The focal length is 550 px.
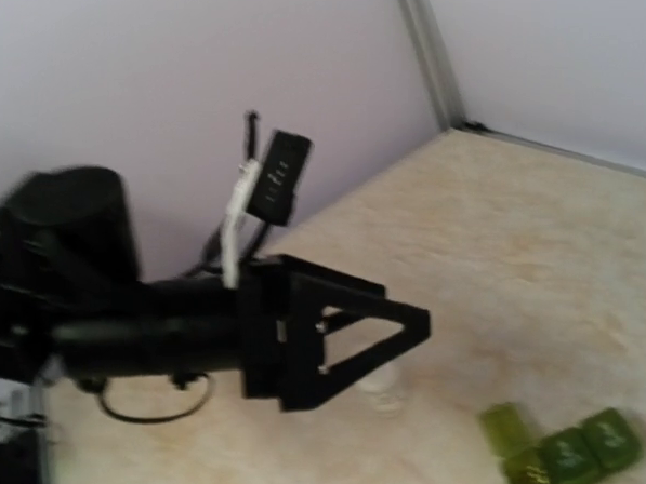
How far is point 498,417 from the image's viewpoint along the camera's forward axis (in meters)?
0.377

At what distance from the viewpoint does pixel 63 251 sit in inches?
9.54

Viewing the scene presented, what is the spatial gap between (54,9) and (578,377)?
0.668 metres

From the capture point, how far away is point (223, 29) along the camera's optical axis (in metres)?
0.691

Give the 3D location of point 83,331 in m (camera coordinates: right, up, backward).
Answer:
(-0.130, -0.049, -0.283)

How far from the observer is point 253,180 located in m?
0.301

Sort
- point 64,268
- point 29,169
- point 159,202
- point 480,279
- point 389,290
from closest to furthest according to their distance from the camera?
point 64,268 < point 480,279 < point 389,290 < point 29,169 < point 159,202

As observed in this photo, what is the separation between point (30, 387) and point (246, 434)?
1.297ft

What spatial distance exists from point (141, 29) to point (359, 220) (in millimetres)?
372

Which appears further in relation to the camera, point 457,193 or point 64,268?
point 457,193

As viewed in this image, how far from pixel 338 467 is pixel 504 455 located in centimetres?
13.5

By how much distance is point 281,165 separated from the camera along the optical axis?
0.304 metres

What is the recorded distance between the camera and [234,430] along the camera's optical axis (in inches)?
19.43

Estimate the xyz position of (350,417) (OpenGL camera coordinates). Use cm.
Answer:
(2.3, -15.0, -45.8)

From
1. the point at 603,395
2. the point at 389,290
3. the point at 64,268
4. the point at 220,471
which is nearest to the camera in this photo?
the point at 64,268

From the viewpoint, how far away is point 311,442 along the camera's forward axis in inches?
17.74

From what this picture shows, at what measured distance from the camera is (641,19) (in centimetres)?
50.0

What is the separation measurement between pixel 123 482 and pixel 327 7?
656 millimetres

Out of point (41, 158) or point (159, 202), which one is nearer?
point (41, 158)

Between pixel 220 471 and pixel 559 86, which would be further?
pixel 559 86

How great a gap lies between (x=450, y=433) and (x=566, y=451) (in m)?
0.098

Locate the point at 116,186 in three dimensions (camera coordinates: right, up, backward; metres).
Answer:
(-0.103, 0.028, -0.264)

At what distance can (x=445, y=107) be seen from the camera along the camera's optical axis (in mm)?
868
